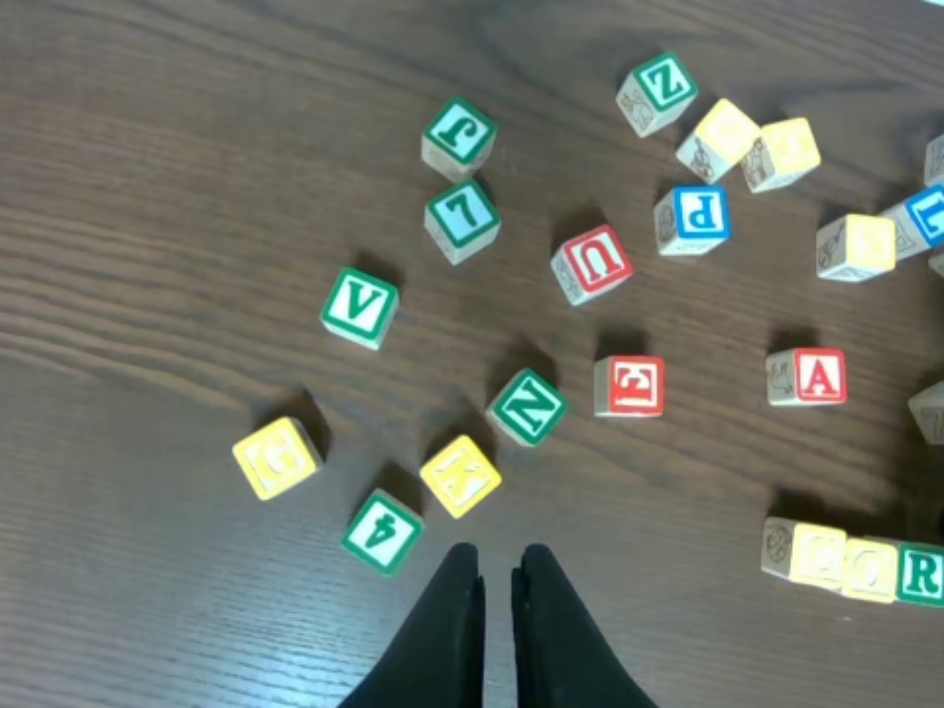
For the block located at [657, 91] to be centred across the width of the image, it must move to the left.
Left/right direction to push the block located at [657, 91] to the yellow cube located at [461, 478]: left.
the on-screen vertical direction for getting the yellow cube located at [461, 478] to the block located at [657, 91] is up
